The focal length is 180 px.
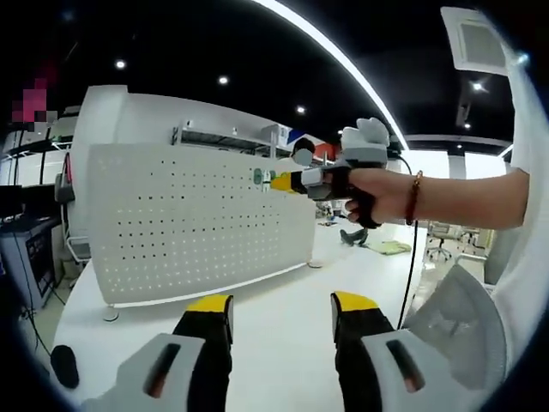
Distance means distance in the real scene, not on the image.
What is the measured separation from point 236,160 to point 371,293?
1.759 ft

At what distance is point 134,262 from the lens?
298 millimetres

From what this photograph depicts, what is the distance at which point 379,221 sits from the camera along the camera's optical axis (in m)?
0.21

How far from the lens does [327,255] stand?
0.80m

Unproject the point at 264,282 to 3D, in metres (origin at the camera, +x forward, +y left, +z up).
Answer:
(0.528, 0.044, -0.225)

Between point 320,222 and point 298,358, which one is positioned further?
point 320,222

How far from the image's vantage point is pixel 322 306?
39.9 centimetres

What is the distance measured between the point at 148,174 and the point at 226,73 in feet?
9.69

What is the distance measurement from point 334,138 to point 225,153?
17.407 feet

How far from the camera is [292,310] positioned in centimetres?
38.8

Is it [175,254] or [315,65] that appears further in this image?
[315,65]

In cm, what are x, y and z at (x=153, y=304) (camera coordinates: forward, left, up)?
(32.1, 30.9, -23.2)

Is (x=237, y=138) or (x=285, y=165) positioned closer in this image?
(x=285, y=165)

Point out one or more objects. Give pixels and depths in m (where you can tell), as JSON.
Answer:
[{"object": "grey office chair", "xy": [455, 326]}, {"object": "green hook", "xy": [256, 177], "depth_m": 0.501}, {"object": "white perforated mounting plate", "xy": [197, 228], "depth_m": 0.403}, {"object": "white table", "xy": [283, 342], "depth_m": 0.275}]

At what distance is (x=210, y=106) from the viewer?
2.65 metres

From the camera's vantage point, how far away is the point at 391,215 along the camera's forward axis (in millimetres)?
194

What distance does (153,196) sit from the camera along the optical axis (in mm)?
326

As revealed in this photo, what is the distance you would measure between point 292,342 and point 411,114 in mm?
4645
